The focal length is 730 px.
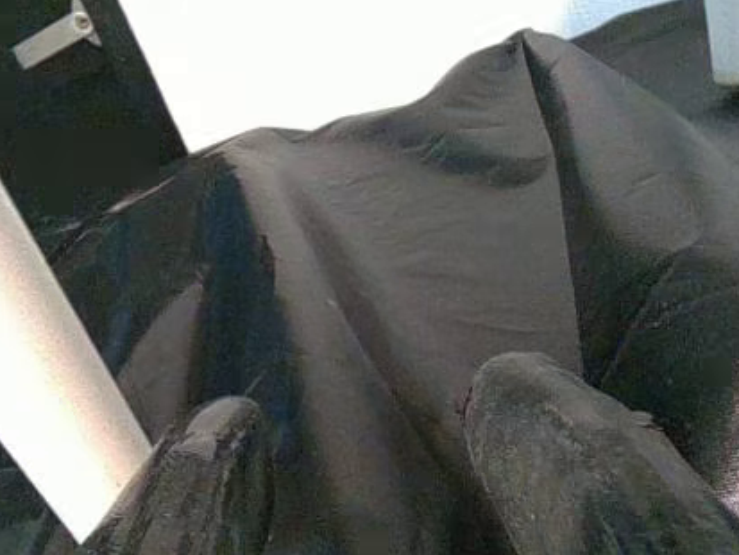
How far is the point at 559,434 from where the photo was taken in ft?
0.258

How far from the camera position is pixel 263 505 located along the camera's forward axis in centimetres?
9.2

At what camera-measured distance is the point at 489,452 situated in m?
0.099

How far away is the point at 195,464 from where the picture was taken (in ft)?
0.237

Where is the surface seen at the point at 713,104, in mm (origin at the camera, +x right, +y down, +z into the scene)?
(137, -69, 310)

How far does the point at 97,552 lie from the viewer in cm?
6.1

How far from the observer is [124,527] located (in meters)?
0.063

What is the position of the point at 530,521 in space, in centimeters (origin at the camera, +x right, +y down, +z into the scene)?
(1.9, 2.9, 8.6)

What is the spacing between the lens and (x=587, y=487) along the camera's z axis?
0.071 meters

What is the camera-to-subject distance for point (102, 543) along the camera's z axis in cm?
6.2

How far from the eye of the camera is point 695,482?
0.070 metres
